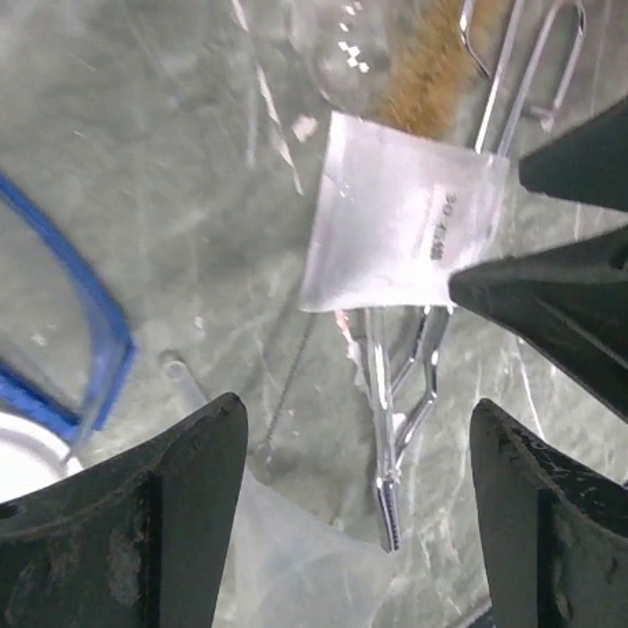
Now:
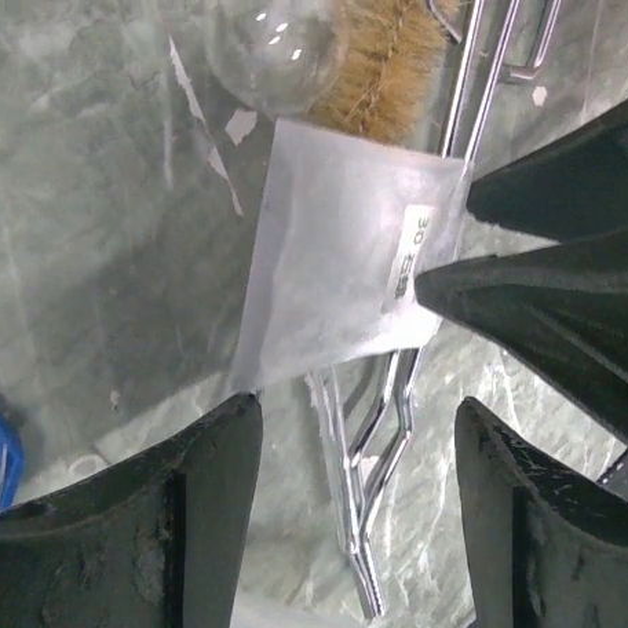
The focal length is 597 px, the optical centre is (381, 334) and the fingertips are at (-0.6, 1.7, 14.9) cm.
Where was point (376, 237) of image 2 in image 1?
[411, 209]
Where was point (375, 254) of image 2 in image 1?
[410, 222]
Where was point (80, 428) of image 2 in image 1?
[172, 340]
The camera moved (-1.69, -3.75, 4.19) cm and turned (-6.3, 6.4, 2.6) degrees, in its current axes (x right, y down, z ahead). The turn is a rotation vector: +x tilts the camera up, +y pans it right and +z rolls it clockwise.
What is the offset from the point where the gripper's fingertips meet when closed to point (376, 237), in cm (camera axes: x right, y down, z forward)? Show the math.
In image 1: (411, 209)
Lens distortion: small
Without the rotation = (411, 209) rotated by (6.3, -6.4, -2.6) degrees = (337, 139)
Parallax in y = 139 - 237 = -98 px
Pixels from centre = 139 - 334 = -195 px
Depth = (focal length · move down - pixels from centre · move ahead) / parallax = (597 · (-3.75) - (-195) · 4.19) / (-98) = (-2238.75 - (-817.05)) / (-98) = -1421.7 / (-98) = 14.5 cm
Right of the camera = (x - centre x) · depth / focal length = (376 - 381) · 14.5 / 597 = -0.1 cm
Down from the camera = (y - centre y) · depth / focal length = (237 - 334) · 14.5 / 597 = -2.4 cm
From the fingertips = (right, down, depth) - fingertips = (-0.1, -2.4, 14.5) - (-0.6, 1.7, 14.9) = (0.5, -4.1, -0.4) cm
Between the fingers? no
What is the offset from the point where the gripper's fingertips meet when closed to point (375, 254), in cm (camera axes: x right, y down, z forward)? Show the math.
In image 1: (410, 222)
Lens distortion: small
Without the rotation = (410, 222) rotated by (6.3, -6.4, -2.6) degrees = (336, 152)
Parallax in y = 152 - 254 = -102 px
Pixels from centre = 152 - 334 = -182 px
Depth = (focal length · move down - pixels from centre · move ahead) / parallax = (597 · (-3.75) - (-182) · 4.19) / (-102) = (-2238.75 - (-762.58)) / (-102) = -1476.17 / (-102) = 14.5 cm
Right of the camera = (x - centre x) · depth / focal length = (375 - 381) · 14.5 / 597 = -0.1 cm
Down from the camera = (y - centre y) · depth / focal length = (254 - 334) · 14.5 / 597 = -1.9 cm
From the fingertips = (right, down, depth) - fingertips = (-0.1, -1.9, 14.5) - (-0.6, 1.7, 14.9) = (0.5, -3.6, -0.4) cm
Between the fingers? no
